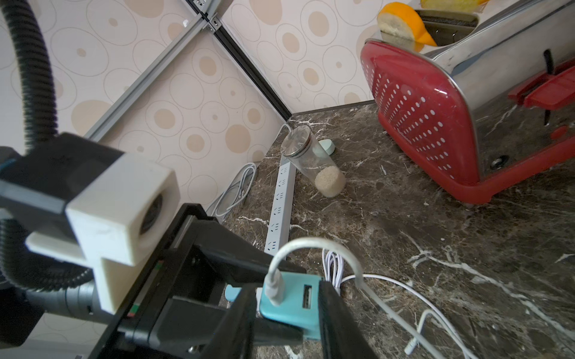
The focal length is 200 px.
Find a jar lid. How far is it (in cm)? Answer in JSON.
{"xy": [296, 141], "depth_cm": 37.6}
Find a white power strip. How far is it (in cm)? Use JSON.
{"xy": [280, 217], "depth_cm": 48.2}
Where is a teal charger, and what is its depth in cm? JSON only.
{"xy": [296, 312], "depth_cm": 11.5}
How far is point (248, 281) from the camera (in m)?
0.156
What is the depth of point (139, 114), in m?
0.594
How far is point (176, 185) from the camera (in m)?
0.096
